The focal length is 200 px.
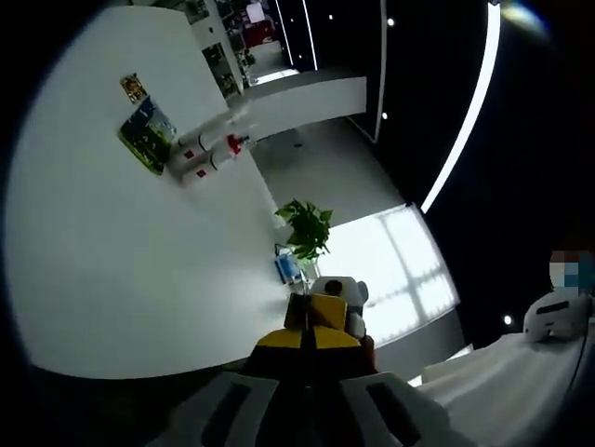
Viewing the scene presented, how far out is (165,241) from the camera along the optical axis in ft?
0.759

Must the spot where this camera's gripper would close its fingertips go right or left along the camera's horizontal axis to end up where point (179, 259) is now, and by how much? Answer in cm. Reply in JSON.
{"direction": "left", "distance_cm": 19.1}

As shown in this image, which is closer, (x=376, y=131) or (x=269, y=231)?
(x=269, y=231)

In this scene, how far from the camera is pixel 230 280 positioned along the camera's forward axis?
403 mm

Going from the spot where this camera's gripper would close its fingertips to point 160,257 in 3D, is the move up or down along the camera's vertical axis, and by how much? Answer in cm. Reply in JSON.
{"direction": "up", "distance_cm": 2.1}

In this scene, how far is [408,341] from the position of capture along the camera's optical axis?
1.995 metres

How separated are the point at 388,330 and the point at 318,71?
12.447 ft

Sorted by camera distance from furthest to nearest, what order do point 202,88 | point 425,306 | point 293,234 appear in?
1. point 425,306
2. point 293,234
3. point 202,88

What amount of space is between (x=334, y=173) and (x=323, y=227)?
2036mm

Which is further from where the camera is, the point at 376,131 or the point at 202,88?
the point at 376,131

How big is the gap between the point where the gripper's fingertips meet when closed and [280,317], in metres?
0.618

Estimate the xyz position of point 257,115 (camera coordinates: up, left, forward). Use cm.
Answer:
(167.9, 69.6, 233.7)

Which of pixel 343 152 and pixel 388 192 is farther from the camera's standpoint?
pixel 343 152

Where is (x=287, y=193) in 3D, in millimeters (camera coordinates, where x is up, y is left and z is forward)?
(643, 287, 2947)

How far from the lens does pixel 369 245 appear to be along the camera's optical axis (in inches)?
101.22

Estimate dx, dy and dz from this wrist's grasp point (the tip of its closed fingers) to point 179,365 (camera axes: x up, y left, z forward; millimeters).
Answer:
(-107, 152, 38)

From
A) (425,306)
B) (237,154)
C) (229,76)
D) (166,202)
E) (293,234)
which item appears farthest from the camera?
(229,76)

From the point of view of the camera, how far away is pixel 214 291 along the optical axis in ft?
1.058

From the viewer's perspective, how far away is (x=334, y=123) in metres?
3.449

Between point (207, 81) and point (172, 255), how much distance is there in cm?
79.9

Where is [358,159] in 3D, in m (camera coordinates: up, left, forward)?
(1.272, -0.872, 3.058)

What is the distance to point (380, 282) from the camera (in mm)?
2358

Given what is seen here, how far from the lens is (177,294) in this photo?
0.220m

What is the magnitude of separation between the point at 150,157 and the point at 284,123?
2819mm

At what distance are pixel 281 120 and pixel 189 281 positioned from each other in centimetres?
286.5

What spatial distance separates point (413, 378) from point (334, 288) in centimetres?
273.4

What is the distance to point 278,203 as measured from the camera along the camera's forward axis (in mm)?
2901
